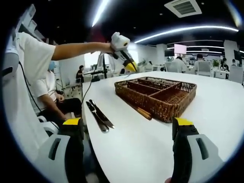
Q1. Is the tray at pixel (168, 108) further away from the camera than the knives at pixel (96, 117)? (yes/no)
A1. No

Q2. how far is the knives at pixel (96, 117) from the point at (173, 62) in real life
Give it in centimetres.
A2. 213.1 centimetres

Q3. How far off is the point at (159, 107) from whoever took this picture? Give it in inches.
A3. 7.2 inches

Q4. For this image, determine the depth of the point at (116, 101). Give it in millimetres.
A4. 323 millimetres

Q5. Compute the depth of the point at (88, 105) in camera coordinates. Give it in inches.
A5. 11.7 inches

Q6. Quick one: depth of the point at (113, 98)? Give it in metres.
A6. 0.359 metres

